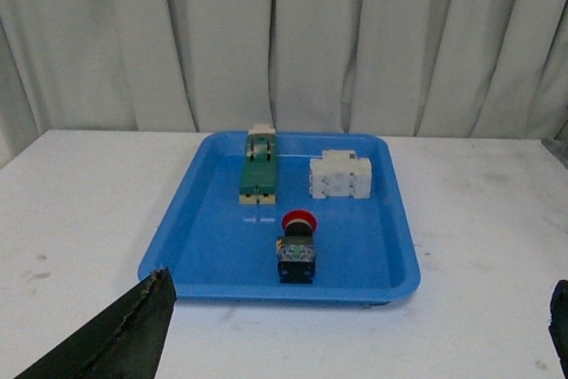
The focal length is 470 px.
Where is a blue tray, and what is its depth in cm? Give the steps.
Location: (202, 230)
Edges: (167, 214), (408, 221)
Span in the image = sqrt((408 - 167)**2 + (221 - 214)**2) = 241 px
True span ~ 25.9 cm
Depth = focal length * true span / span in the image = 470 * 25.9 / 241 = 50.5 cm
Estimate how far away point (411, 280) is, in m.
0.42
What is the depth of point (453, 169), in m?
0.66
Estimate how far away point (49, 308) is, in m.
0.43
